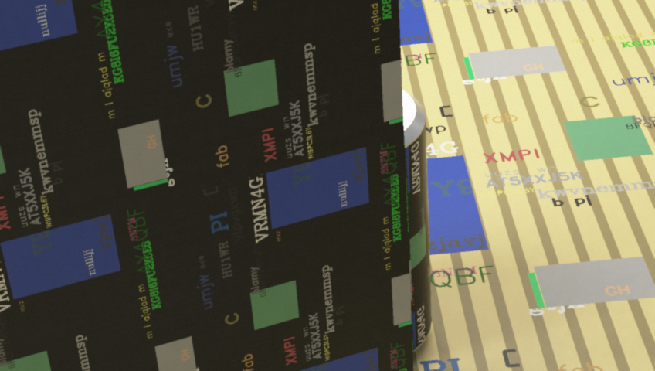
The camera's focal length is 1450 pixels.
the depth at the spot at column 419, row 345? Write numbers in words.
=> sixty-eight centimetres
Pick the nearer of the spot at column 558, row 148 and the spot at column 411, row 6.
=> the spot at column 558, row 148
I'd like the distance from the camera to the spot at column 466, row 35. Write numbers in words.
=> ninety-three centimetres
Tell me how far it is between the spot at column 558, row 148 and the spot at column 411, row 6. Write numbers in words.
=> twenty centimetres
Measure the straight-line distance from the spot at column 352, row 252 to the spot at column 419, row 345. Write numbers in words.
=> fourteen centimetres
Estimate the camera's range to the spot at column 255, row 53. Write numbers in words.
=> forty-nine centimetres
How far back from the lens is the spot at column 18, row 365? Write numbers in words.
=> fifty-two centimetres
